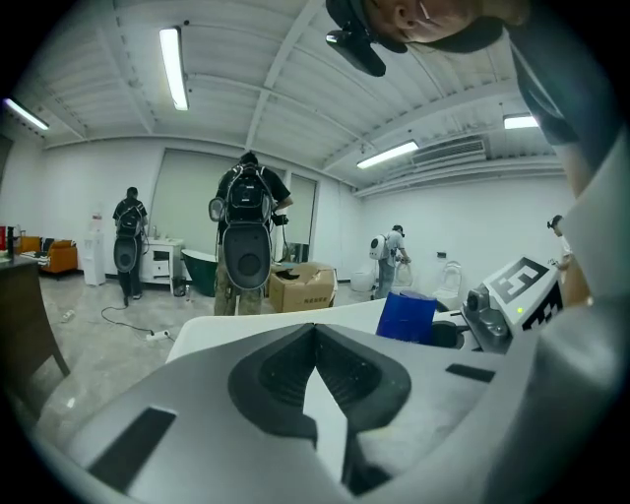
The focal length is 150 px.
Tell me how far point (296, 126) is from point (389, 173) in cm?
244.8

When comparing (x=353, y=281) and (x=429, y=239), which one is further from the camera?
(x=353, y=281)

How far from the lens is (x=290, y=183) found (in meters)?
3.44

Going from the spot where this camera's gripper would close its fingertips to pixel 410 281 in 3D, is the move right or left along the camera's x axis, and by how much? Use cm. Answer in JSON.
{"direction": "right", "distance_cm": 214.7}

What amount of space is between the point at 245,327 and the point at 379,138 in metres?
2.91

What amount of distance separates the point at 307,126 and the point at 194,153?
2315mm

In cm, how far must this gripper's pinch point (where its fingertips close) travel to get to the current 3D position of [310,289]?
192.9

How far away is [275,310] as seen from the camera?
202.7 cm

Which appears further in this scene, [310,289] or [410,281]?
[410,281]

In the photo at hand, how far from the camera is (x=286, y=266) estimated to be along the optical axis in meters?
2.65

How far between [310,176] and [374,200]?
1.99m

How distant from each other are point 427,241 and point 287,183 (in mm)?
3428

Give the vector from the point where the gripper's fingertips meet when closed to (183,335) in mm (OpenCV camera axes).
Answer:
(-515, 270, 318)

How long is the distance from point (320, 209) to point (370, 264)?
2.09 m

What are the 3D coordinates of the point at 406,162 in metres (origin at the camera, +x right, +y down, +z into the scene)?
(2.041, -1.981, 2.707)

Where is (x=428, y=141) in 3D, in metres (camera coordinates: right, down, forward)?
(1.961, -1.899, 1.819)

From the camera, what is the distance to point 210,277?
6.488ft

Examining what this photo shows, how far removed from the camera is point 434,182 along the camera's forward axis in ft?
8.64

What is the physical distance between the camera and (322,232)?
3.87 m

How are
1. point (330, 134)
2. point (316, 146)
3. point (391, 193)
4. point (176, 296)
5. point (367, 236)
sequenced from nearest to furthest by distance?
1. point (176, 296)
2. point (330, 134)
3. point (316, 146)
4. point (391, 193)
5. point (367, 236)

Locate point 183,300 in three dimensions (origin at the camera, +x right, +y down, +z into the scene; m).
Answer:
(-1.898, 0.709, 1.723)

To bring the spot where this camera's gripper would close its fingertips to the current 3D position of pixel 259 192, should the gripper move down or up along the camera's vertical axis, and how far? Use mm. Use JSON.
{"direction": "up", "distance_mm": 484}

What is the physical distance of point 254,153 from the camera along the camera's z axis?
279.7cm

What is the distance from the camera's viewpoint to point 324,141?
2.52 m

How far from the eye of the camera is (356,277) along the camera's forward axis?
12.277ft

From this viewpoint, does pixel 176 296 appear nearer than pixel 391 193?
Yes

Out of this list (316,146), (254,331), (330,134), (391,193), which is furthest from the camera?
(391,193)
